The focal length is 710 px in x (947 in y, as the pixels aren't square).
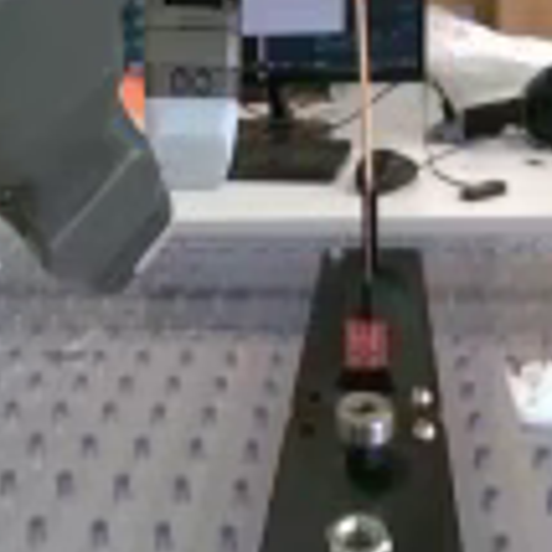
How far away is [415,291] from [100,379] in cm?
18.7

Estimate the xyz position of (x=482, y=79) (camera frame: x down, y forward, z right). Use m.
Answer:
(-0.254, 1.180, 0.355)

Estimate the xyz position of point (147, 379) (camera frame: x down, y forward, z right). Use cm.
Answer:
(3.9, 37.9, -6.6)

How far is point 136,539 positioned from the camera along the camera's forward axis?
275 mm

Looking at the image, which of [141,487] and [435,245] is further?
[435,245]

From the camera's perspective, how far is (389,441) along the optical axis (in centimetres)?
28.6

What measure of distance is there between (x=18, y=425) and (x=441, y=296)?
0.248 m

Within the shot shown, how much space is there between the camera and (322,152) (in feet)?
3.490

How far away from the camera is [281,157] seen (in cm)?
104.2

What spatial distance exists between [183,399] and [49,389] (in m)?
0.073

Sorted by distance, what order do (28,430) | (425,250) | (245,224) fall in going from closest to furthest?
1. (28,430)
2. (425,250)
3. (245,224)

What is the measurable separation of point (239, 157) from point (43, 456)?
0.757 metres

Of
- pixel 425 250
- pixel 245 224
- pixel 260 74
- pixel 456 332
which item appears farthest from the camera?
pixel 260 74

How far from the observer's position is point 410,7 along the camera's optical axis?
1115 millimetres

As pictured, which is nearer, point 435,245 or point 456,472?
point 456,472

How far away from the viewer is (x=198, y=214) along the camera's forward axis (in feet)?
2.920

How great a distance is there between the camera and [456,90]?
1.196m

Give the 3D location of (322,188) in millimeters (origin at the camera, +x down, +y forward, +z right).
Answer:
(-91, 960, 64)

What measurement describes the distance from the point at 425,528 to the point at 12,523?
0.515 feet

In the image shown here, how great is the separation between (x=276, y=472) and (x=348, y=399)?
0.121ft

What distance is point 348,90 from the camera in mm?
1521

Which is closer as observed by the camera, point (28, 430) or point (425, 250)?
point (28, 430)

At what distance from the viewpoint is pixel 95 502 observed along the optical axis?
11.59 inches
